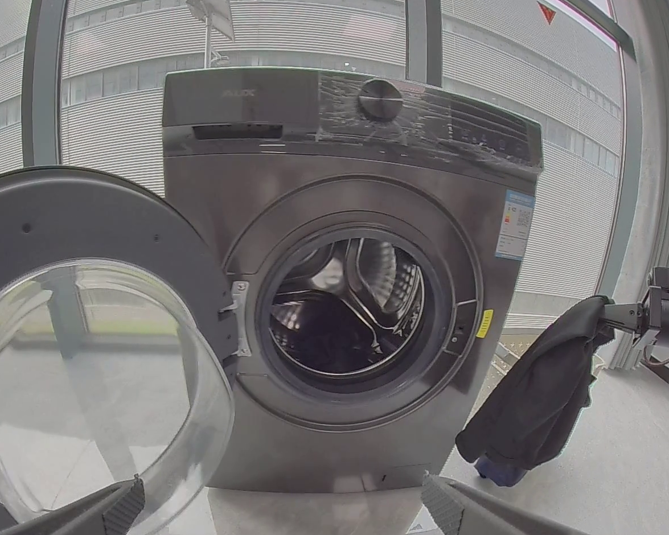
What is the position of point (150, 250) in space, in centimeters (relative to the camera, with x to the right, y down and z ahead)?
(-18.5, -2.5, 26.8)

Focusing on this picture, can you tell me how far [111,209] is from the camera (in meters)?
0.224

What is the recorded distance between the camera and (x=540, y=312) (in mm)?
1591

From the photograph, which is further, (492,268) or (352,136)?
(492,268)

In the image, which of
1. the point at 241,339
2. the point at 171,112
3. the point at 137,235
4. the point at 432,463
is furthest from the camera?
the point at 432,463

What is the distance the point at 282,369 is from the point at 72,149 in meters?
1.295

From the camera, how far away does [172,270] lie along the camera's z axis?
11.64 inches

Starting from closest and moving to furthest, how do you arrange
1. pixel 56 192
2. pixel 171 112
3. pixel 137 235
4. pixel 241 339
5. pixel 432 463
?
pixel 56 192, pixel 137 235, pixel 171 112, pixel 241 339, pixel 432 463

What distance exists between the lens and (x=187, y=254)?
31.0cm

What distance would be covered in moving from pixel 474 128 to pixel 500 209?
5.14 inches

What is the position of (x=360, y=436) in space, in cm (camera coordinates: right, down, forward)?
(6.3, 33.4, 53.6)

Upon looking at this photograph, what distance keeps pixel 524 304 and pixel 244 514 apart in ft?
5.515

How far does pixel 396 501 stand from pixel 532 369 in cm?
50.4

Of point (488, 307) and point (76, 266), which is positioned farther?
point (488, 307)

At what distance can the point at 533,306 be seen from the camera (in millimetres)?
1565

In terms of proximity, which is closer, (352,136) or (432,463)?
(352,136)

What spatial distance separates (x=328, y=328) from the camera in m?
0.716

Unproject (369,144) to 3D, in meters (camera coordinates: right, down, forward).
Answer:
(0.051, -0.168, 0.406)

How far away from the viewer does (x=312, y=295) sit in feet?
2.395

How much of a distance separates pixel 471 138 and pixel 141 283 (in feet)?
1.555

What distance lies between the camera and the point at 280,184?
403mm

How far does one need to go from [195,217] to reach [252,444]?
44.4 cm

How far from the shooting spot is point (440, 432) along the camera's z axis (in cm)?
57.1
